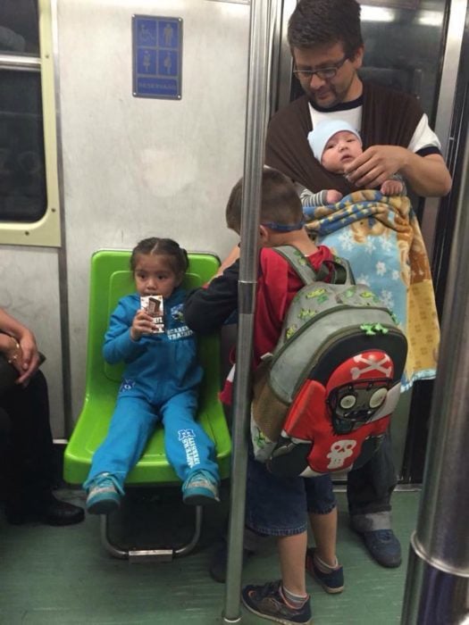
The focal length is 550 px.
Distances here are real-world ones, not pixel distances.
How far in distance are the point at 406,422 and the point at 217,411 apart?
934mm

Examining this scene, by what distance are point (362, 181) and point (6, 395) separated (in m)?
1.51

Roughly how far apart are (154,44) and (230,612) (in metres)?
1.95

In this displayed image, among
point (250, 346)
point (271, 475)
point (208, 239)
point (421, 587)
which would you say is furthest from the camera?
point (208, 239)

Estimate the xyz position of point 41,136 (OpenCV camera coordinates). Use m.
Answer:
(-0.75, -0.69, 2.14)

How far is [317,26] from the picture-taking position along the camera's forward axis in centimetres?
174

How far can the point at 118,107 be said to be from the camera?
2113 millimetres

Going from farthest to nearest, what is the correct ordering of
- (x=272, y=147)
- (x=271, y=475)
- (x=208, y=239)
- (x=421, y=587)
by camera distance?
(x=208, y=239)
(x=272, y=147)
(x=271, y=475)
(x=421, y=587)

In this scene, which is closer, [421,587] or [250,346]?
[421,587]

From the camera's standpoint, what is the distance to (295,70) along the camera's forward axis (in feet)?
6.58

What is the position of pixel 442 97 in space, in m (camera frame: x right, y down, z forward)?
(0.83, -0.85, 2.19)

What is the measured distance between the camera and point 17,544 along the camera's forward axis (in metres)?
2.09

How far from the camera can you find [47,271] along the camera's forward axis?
2262mm

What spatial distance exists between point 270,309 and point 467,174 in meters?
1.13

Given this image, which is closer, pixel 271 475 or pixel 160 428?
pixel 271 475

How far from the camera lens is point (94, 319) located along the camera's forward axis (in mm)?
2205

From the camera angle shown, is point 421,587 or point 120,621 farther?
point 120,621

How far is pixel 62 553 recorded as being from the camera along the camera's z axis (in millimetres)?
2059

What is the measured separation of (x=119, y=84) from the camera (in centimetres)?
209

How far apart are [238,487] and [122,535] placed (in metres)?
0.92

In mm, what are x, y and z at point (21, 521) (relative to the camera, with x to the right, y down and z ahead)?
(-848, 836, 2195)

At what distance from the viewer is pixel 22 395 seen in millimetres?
2105

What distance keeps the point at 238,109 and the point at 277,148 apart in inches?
13.3
